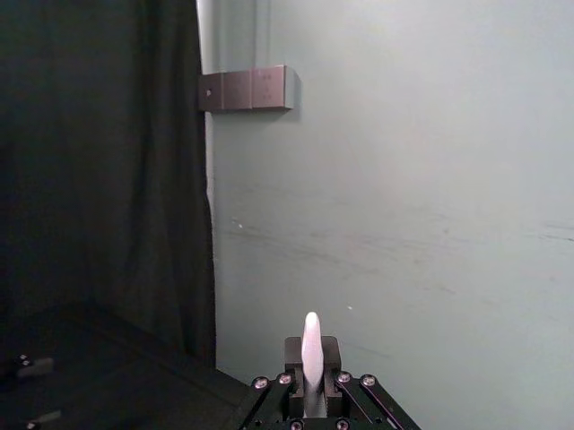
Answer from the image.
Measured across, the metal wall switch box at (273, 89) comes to nine centimetres.
